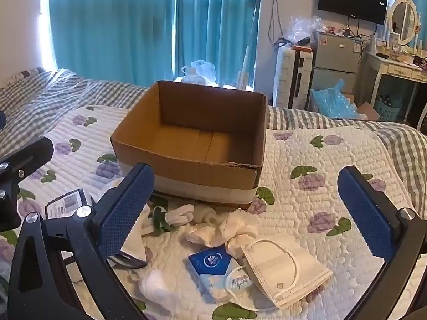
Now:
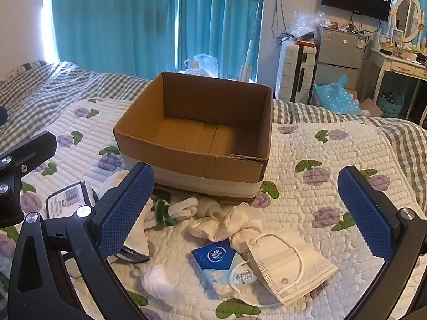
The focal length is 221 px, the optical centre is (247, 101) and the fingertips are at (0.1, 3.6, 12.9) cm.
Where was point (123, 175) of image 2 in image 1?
[121, 180]
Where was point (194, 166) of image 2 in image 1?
[190, 174]
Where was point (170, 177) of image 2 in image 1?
[166, 184]
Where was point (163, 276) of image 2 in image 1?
[160, 281]
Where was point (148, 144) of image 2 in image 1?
[145, 152]
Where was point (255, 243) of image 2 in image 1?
[251, 248]
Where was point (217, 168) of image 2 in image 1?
[213, 175]
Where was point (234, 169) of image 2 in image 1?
[229, 176]
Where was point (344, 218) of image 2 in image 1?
[339, 223]
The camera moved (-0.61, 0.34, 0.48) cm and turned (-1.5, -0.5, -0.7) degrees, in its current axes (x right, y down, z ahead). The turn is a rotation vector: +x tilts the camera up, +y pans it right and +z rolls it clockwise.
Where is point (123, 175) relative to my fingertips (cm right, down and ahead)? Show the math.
Same point in image 1: (121, 180)
Lens distortion: too large to triangulate
Depth ≈ 25.7 cm
Right of the camera ≈ -17.0 cm
Down from the camera ≈ 10.3 cm
Offset = (right, down, depth) − fingertips = (-17.0, 10.3, 25.7) − (0.1, 3.6, 12.9) = (-17.1, 6.7, 12.8) cm
Between the fingers? no
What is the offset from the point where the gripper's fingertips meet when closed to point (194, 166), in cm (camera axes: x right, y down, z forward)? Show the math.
Same point in image 1: (190, 174)
Lens distortion: small
Without the rotation = (190, 174) rotated by (1.5, 0.5, 0.7) degrees = (192, 167)
Shift in x = 192 − 194 = -2 px, too small to triangulate
Depth ≈ 27.0 cm
Right of the camera ≈ -6.8 cm
Down from the camera ≈ 8.5 cm
Offset = (right, down, depth) − fingertips = (-6.8, 8.5, 27.0) − (0.1, 3.6, 12.9) = (-6.9, 4.9, 14.1) cm
Between the fingers? no
